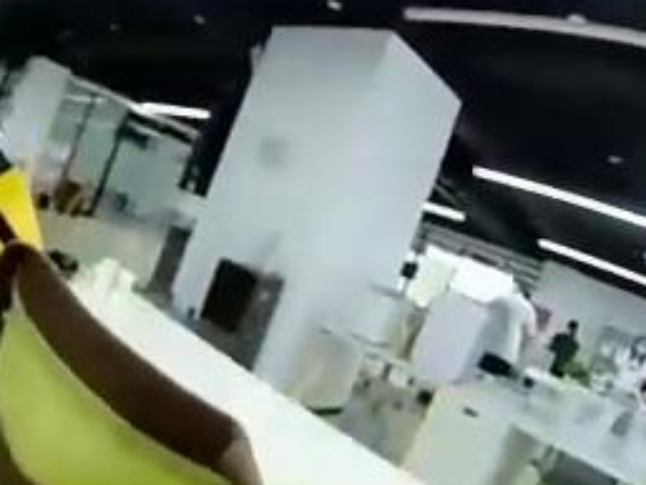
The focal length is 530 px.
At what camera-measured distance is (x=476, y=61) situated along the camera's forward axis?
3270 millimetres

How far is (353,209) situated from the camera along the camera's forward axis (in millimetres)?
3174

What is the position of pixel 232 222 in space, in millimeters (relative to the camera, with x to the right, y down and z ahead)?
(-575, -131, 3365)

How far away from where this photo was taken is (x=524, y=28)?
266.5 centimetres

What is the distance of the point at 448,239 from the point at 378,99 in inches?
137.85

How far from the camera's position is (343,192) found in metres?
3.06

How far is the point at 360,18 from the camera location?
3.29 metres

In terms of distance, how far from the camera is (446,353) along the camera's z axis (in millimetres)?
2475

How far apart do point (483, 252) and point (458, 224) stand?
0.44m

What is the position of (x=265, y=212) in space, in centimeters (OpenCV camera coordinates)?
(-35.2, -18.6, 325.1)

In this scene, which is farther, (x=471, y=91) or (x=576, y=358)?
(x=576, y=358)

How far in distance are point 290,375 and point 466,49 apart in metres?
2.31

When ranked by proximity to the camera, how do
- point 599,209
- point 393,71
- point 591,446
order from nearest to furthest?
point 591,446
point 393,71
point 599,209

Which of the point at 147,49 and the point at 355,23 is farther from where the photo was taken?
the point at 147,49

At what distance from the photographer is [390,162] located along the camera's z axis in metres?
3.33

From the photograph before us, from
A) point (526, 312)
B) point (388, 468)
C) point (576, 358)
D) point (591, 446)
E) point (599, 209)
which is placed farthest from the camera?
point (576, 358)

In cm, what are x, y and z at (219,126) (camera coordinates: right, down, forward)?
(-74.0, -85.4, 379.1)

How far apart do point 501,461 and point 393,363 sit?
28.60 inches

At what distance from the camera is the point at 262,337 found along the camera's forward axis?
9.759ft

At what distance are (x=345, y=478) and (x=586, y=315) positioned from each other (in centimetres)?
608.6

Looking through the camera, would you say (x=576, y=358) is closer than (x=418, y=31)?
No

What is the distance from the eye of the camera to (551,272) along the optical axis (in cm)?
651.3

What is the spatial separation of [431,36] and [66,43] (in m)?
4.26
